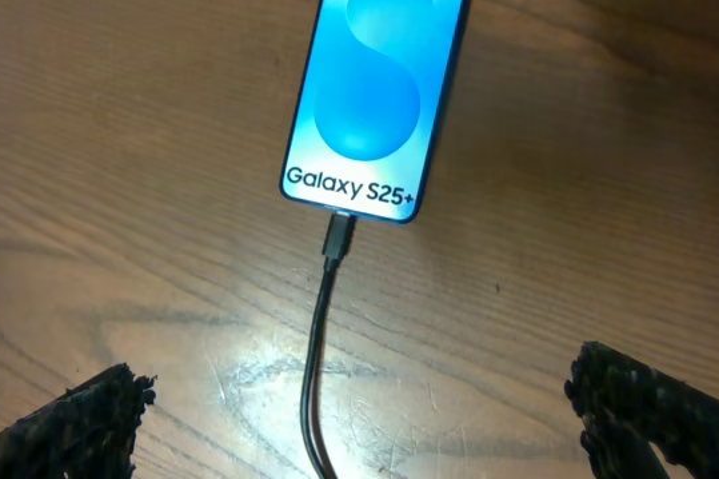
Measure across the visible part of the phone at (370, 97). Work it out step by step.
Real size ≈ 7.4 cm
Edges: (303, 82), (441, 113)
Size in pixels = √((441 − 303)² + (113 − 82)²) = 141 px
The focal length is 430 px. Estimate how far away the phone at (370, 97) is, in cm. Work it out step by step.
Distance = focal length × real size ÷ size in pixels = 430 × 7.4 ÷ 141 = 22.6 cm
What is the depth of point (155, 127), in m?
0.255
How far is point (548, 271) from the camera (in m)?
0.215
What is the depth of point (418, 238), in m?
0.227
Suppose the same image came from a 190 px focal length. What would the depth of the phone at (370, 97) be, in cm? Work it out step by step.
Distance = focal length × real size ÷ size in pixels = 190 × 7.4 ÷ 141 = 10.0 cm
